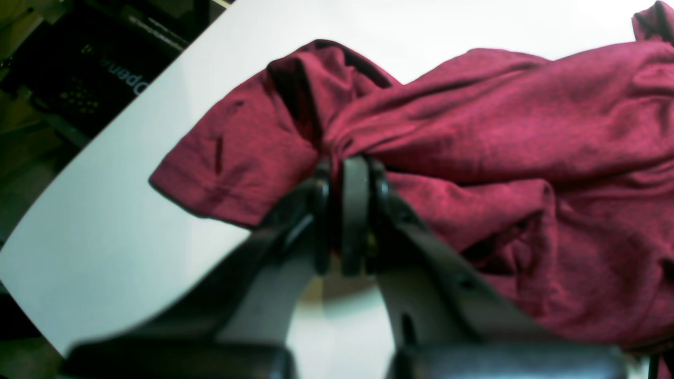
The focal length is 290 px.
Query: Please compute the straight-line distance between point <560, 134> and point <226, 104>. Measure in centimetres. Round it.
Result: approximately 22 centimetres
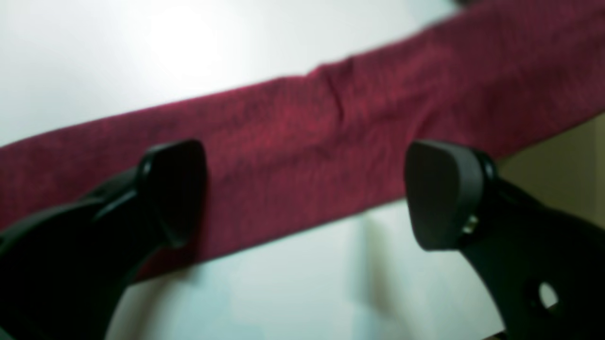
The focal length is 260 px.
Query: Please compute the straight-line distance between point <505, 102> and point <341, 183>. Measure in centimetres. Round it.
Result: approximately 16 centimetres
